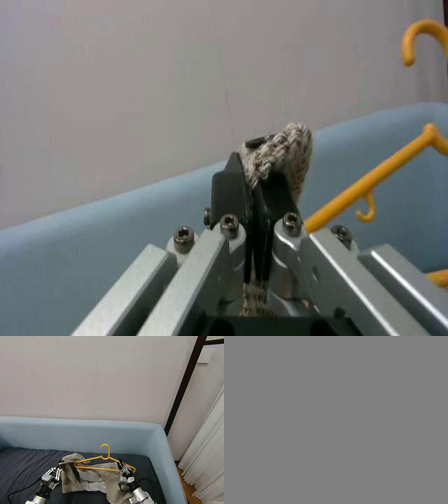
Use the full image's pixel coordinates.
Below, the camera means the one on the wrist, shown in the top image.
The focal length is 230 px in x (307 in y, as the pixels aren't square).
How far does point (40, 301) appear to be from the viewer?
0.547 m

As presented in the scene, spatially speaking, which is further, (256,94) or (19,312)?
(256,94)

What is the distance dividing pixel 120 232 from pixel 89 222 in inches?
3.15

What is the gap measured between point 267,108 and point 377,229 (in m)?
0.425

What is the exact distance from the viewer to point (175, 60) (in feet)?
2.305

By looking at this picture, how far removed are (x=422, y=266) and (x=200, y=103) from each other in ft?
2.528

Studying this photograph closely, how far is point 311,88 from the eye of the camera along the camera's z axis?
2.532 ft

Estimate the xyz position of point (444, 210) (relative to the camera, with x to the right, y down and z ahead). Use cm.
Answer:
(66.2, 9.1, 66.5)

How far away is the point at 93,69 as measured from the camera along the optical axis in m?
0.669

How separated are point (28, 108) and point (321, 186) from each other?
84.9 cm

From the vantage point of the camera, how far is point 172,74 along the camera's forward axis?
2.307 ft

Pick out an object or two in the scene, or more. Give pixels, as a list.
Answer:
- sweater [276, 150]

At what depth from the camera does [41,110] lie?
653 millimetres

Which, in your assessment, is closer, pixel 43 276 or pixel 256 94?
pixel 43 276

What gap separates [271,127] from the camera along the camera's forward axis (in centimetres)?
75.7

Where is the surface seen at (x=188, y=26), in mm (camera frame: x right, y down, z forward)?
(-102, -335, 704)

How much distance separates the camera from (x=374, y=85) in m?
0.808
